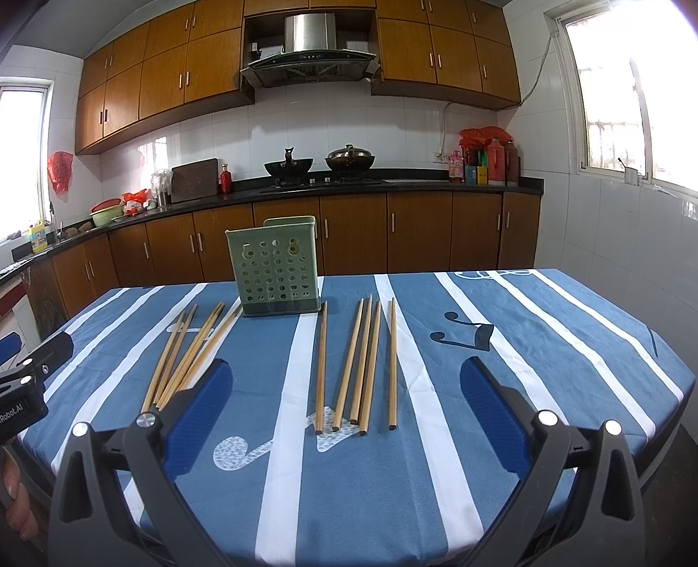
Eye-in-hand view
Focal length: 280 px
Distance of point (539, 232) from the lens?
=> Approx. 1.64 m
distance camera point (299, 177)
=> Approx. 1.63 m
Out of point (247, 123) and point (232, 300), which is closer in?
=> Point (232, 300)
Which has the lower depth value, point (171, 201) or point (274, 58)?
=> Point (274, 58)
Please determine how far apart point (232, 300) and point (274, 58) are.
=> Approx. 1.57 m
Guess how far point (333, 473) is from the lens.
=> Approx. 0.18 m
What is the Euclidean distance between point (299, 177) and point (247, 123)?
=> Approx. 0.70 m
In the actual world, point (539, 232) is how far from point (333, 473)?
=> Approx. 2.09 m
